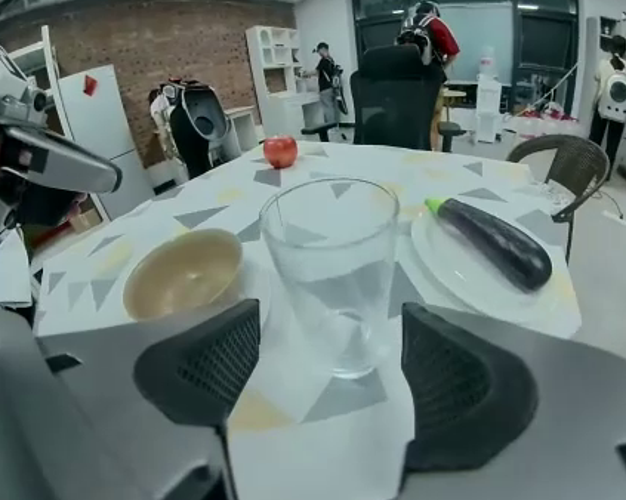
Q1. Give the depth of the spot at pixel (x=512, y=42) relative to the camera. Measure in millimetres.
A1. 1448 mm

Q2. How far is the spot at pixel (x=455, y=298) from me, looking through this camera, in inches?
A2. 7.1 in

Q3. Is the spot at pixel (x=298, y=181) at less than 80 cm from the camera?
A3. yep

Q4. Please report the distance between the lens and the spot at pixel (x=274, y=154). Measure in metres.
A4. 0.456 m

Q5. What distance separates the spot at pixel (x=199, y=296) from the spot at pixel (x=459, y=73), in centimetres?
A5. 386.9 cm

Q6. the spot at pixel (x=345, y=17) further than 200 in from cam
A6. nope

